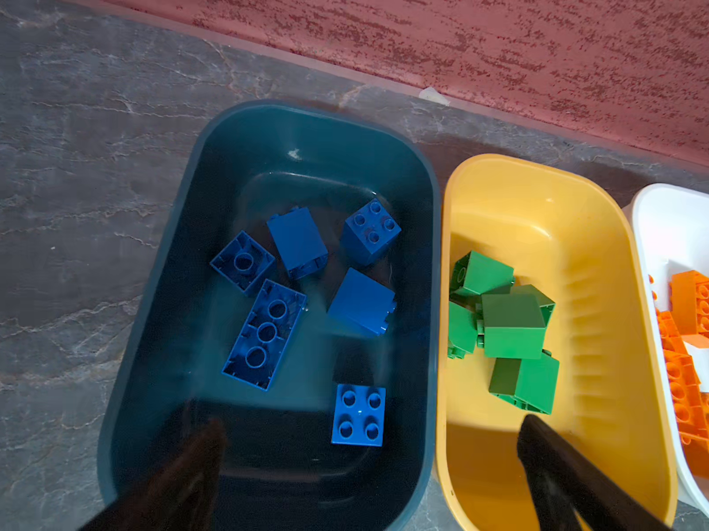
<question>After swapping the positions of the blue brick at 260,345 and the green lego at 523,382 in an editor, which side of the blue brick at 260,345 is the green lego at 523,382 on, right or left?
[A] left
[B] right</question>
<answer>A</answer>
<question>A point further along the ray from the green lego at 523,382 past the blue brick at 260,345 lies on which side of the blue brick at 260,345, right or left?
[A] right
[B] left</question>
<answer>B</answer>
